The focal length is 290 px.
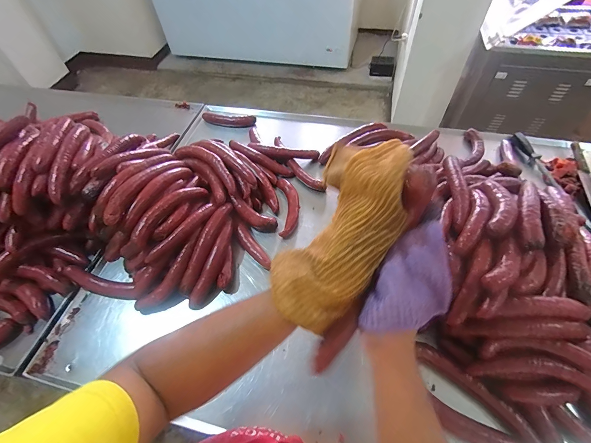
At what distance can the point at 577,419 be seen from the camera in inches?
22.37

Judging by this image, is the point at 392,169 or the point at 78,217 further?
the point at 78,217

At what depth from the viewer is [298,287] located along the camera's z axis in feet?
1.156

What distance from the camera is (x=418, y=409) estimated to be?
11.94 inches

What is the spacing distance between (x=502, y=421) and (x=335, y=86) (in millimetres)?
2613

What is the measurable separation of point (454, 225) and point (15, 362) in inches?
42.72

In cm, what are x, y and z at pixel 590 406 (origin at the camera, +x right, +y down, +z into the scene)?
(57.6, 36.2, 56.7)

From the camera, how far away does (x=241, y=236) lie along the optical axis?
0.840 meters

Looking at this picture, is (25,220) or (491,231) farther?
(25,220)

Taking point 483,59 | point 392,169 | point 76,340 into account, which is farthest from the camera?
point 483,59

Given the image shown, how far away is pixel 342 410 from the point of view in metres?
0.618

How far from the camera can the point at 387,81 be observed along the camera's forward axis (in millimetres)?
2500

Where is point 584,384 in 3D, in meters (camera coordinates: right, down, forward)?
(0.563, 0.317, 0.567)

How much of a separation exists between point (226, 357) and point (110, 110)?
4.290ft

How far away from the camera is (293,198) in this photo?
2.977ft

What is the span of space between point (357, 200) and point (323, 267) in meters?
0.088

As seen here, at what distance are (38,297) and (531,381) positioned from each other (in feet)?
3.694

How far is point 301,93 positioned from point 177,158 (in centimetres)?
194.9

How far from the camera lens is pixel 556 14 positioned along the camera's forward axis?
160.9 cm

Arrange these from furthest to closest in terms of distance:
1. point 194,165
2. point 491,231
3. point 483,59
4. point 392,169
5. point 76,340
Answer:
point 483,59
point 194,165
point 76,340
point 491,231
point 392,169

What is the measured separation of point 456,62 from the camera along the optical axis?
1624 millimetres

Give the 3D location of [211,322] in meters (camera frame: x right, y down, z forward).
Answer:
(-0.106, 0.128, 0.368)

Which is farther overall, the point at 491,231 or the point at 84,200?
the point at 84,200
